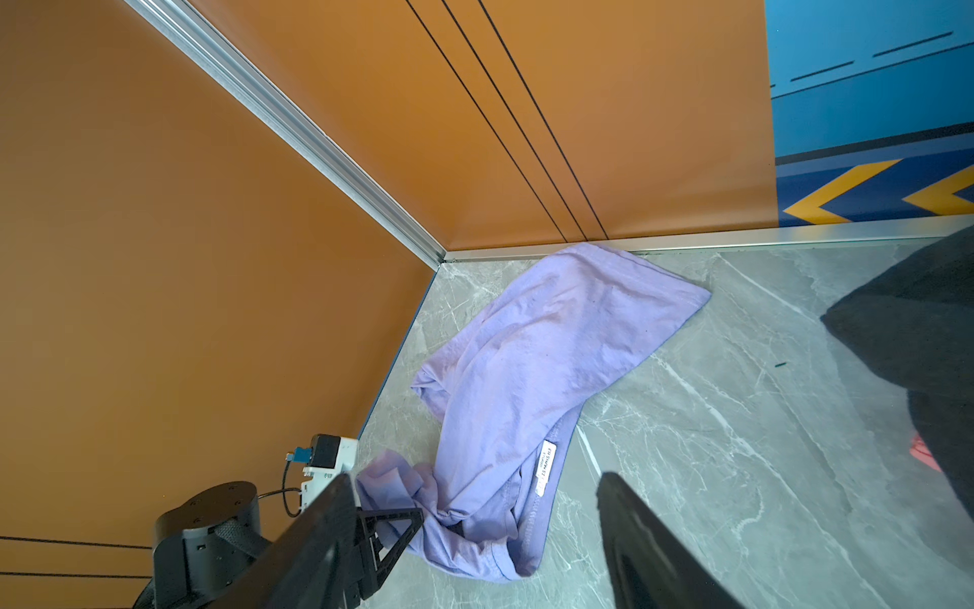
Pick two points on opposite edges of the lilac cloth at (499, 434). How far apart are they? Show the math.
True size ≈ 44.3 cm
Edge pixels: (421, 558), (617, 250)
Apparent size = √((617 − 421)² + (558 − 250)²) = 365 px
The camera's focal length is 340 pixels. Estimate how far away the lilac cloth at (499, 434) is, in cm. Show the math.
Distance from the camera = focal length × true size ÷ apparent size = 340 × 44.3 ÷ 365 = 41.3 cm
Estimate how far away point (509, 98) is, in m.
0.398
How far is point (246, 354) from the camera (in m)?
0.563
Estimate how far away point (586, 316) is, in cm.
44.3
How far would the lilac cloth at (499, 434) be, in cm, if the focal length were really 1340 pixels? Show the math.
Distance from the camera = focal length × true size ÷ apparent size = 1340 × 44.3 ÷ 365 = 162.6 cm
